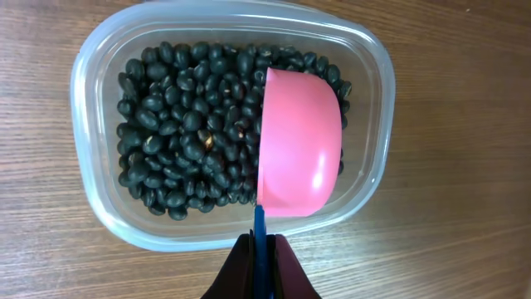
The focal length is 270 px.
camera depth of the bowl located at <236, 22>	120 mm
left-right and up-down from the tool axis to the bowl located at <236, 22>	12 mm to the left, then 73 mm up
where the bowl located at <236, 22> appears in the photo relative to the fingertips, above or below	above
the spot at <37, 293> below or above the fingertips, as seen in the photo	below
